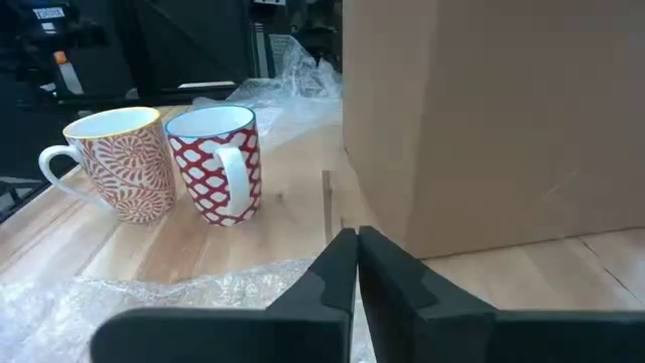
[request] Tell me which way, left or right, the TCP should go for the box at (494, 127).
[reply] For the box at (494, 127), it's right.
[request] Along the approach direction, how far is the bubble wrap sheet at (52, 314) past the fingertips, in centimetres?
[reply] 10.7 centimetres in the pointing direction.
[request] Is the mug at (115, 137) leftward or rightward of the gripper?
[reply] The answer is left.
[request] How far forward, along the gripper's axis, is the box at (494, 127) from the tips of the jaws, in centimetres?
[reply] 11.2 centimetres from the fingertips.
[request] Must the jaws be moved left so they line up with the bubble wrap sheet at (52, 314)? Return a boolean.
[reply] True
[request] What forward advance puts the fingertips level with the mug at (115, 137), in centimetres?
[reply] 19.4 centimetres more.
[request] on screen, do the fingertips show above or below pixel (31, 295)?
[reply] In the camera image, the fingertips are above pixel (31, 295).
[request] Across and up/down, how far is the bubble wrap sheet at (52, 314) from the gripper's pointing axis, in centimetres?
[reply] It's 22.5 centimetres left and 13.1 centimetres down.
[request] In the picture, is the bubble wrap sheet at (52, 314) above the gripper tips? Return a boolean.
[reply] False.
